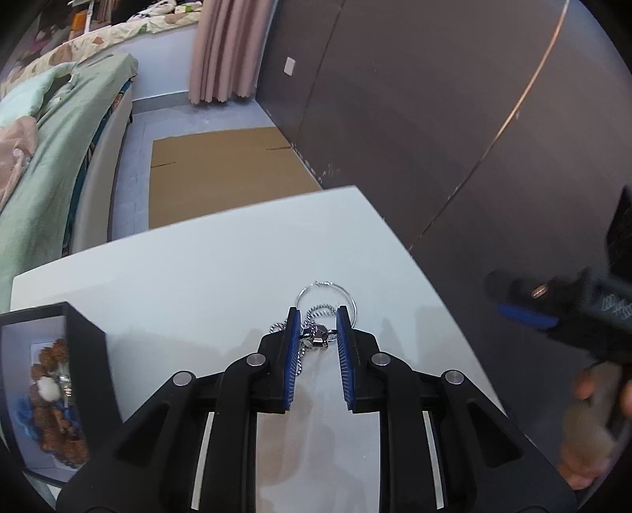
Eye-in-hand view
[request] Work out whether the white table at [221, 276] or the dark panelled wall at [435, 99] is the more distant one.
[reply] dark panelled wall
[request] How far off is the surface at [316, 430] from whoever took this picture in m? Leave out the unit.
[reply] 0.139
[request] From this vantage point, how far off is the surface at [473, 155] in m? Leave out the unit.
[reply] 0.443
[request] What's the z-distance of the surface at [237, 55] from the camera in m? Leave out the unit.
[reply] 1.017
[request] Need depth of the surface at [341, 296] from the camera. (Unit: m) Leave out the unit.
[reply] 0.208
